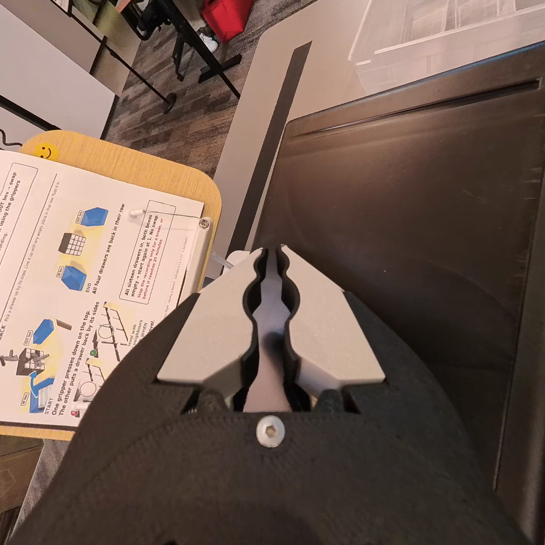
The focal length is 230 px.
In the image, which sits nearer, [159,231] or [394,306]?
[394,306]

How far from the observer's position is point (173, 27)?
10.087 feet

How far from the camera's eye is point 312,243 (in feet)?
0.473

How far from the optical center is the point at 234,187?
1.780 feet

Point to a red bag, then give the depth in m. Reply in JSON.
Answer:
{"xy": [227, 17], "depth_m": 1.981}

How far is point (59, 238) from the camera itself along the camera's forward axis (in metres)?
0.261

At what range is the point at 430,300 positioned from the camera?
103mm

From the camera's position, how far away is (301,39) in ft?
1.751

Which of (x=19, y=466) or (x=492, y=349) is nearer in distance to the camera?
(x=492, y=349)

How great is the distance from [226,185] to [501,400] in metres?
0.580

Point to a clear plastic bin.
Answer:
(442, 38)

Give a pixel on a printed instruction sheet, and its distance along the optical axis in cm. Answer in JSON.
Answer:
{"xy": [88, 265], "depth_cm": 26.5}

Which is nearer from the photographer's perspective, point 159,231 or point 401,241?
point 401,241

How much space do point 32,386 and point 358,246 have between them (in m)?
0.352

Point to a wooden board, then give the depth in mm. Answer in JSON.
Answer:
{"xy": [132, 165], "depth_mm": 289}

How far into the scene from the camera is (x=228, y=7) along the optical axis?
6.274 feet

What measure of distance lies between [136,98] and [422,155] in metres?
4.460

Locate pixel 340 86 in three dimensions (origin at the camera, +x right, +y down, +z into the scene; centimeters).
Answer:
(13.1, -35.6, 43.8)

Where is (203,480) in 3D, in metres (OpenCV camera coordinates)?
(-0.013, 0.039, 0.042)

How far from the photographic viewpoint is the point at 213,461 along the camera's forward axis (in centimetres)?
4.5

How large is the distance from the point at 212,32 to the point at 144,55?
2.140 metres
